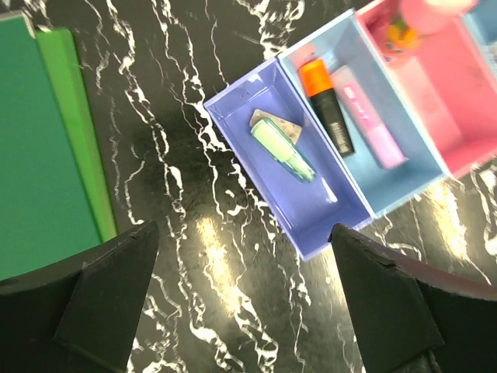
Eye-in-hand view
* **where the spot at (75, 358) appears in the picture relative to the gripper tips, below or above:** Below
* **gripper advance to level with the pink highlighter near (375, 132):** 6.5 in
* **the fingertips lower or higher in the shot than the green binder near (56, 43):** Lower
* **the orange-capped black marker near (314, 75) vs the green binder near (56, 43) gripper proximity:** The orange-capped black marker
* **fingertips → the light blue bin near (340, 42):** 9.3 in
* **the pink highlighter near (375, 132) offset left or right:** Right by 5.2 in
